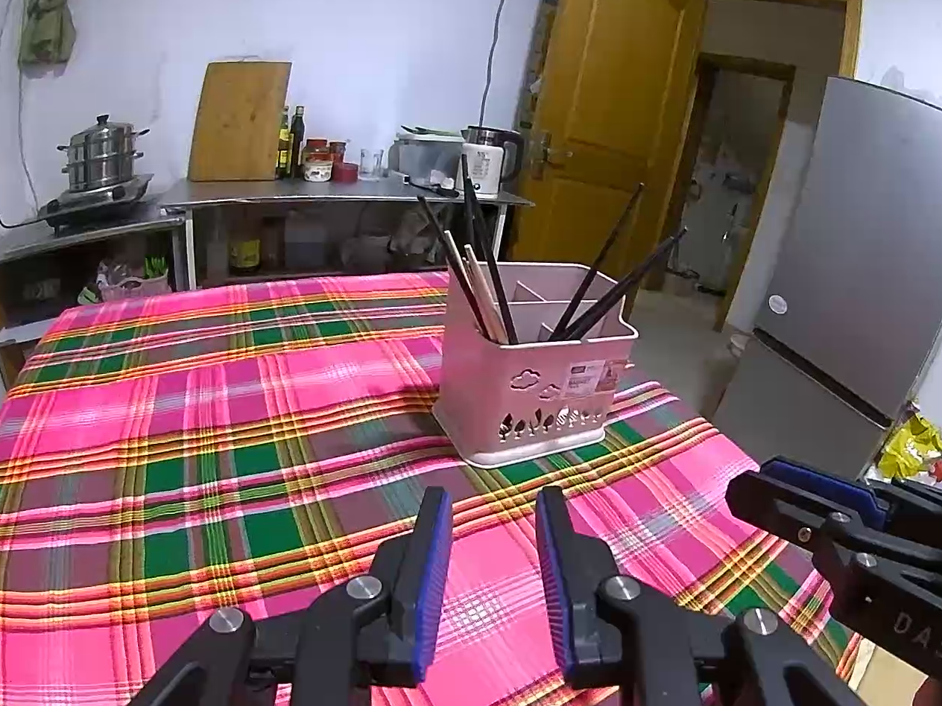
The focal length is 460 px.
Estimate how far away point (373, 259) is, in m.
1.625
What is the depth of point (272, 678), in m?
0.060
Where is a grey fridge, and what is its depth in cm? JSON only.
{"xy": [865, 171], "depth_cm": 75.3}
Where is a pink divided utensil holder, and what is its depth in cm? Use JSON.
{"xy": [538, 396], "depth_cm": 36.0}
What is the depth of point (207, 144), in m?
1.186
